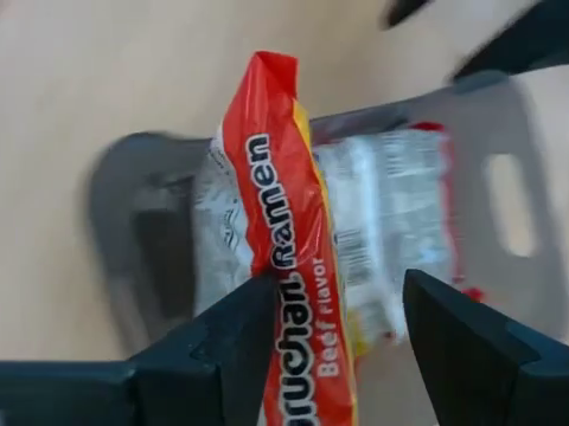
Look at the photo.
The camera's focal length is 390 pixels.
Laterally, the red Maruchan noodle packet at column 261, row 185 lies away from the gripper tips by 0.8 in left.
